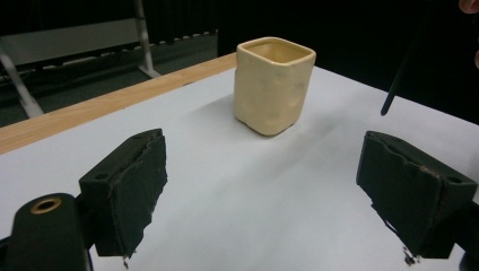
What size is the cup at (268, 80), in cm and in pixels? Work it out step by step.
Actual span ≈ 13.6 cm
Endpoints: (256, 130), (280, 38)
Span in the image = sqrt((280 - 256)^2 + (130 - 38)^2) = 95 px
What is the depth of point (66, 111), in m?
0.398
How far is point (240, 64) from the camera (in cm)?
31.3
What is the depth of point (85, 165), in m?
0.285
